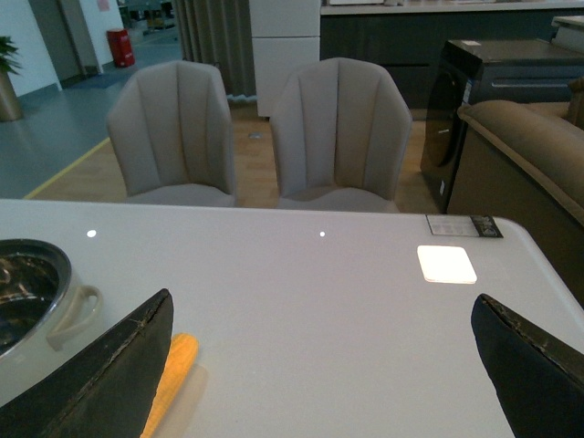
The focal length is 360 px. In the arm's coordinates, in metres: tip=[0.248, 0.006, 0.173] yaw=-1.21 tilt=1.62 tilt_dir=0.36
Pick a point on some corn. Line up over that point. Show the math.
Corn: pixel (171, 373)
Spot straight below the gripper: below the image
Error right in the image ≈ -0.160 m
Error up in the image ≈ 0.215 m
Image right, in the arm's axes = (cos(yaw), sin(yaw)) = (cos(-1.21), sin(-1.21)) = (0.353, -0.936)
Image up, in the arm's axes = (-sin(yaw), cos(yaw)) = (0.936, 0.353)
Move = error right × image right + error up × image up = -0.160 × (0.353, -0.936) + 0.215 × (0.936, 0.353) = (0.145, 0.226) m
New position = tip + move = (0.248, 0.006) + (0.145, 0.226) = (0.393, 0.232) m
Distance to move = √(0.145² + 0.226²) = 0.269 m
Already lined up (within 0.02 m)? 0.269 ≥ 0.02, so no
